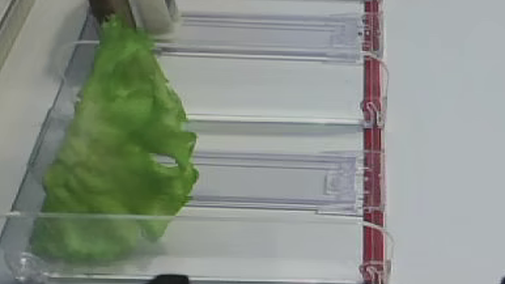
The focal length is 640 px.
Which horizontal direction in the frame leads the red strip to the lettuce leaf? Left.
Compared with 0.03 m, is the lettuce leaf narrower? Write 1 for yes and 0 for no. 0
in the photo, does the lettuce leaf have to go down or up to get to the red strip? Down.
